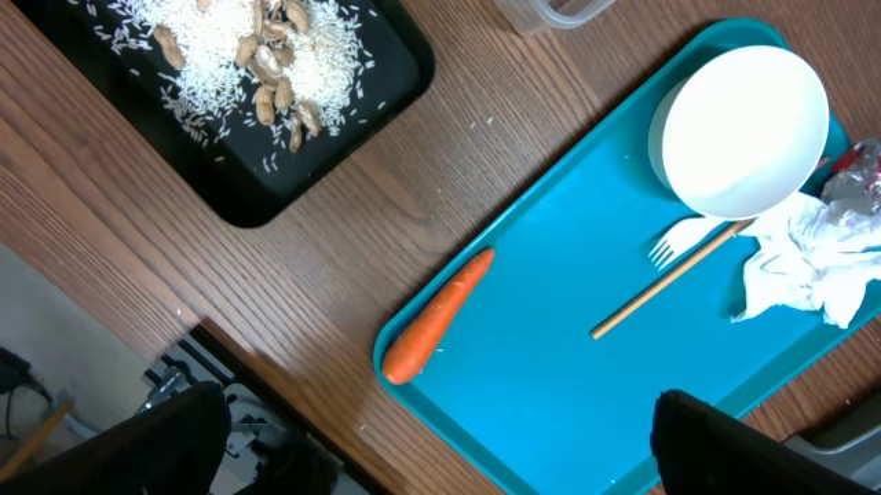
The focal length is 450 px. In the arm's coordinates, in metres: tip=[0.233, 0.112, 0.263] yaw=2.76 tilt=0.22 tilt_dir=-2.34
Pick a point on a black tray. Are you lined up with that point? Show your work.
Black tray: at (249, 193)
Where the gripper would land: (413, 205)
Offset right in the picture ≈ -0.126 m
Offset up in the picture ≈ 0.010 m
Picture right, in the arm's axes = (cos(yaw), sin(yaw)) = (cos(2.76), sin(2.76)) = (-0.928, 0.372)
Picture up, in the arm's axes = (-sin(yaw), cos(yaw)) = (-0.372, -0.928)
Move = offset right · picture right + offset up · picture up = -0.126 · (-0.928, 0.372) + 0.010 · (-0.372, -0.928) = (0.113, -0.056) m
Goal = tip + move = (0.233, 0.112) + (0.113, -0.056) = (0.346, 0.056) m
Distance to move = √(0.113² + (-0.056)²) = 0.126 m
Lined up (within 0.02 m)? 0.126 ≥ 0.02, so no
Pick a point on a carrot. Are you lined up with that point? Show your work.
Carrot: at (405, 359)
Where the gripper would land: (413, 205)
Offset right in the picture ≈ -0.006 m
Offset up in the picture ≈ -0.121 m
Picture right, in the arm's axes = (cos(yaw), sin(yaw)) = (cos(2.76), sin(2.76)) = (-0.928, 0.372)
Picture up, in the arm's axes = (-sin(yaw), cos(yaw)) = (-0.372, -0.928)
Move = offset right · picture right + offset up · picture up = -0.006 · (-0.928, 0.372) + (-0.121) · (-0.372, -0.928) = (0.051, 0.110) m
Goal = tip + move = (0.233, 0.112) + (0.051, 0.110) = (0.284, 0.222) m
Distance to move = √(0.051² + 0.110²) = 0.121 m
Lined up (within 0.02 m)? 0.121 ≥ 0.02, so no
